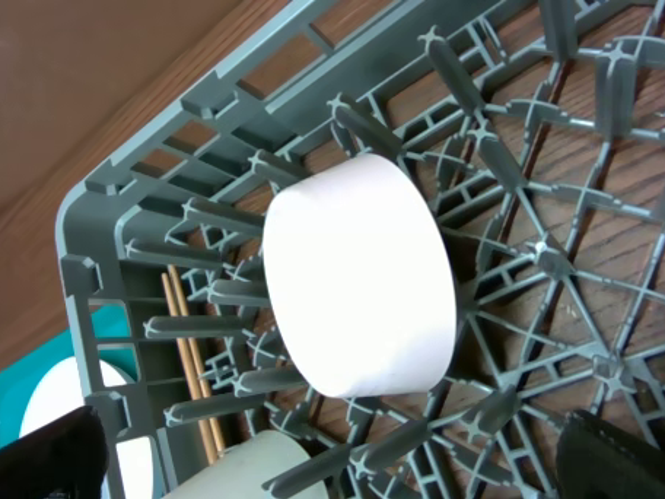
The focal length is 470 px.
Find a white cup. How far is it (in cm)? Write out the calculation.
Pixel: (358, 264)
Edge pixels: (328, 171), (391, 392)
Size in the image = √((391 − 328)² + (392 − 171)²) = 230 px
Actual size ≈ 10.4 cm
Distance from the camera = focal length × actual size / size in the image = 470 × 10.4 / 230 = 21.3 cm
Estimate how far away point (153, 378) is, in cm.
32.6
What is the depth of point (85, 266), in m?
0.322
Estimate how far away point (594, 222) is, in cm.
24.3
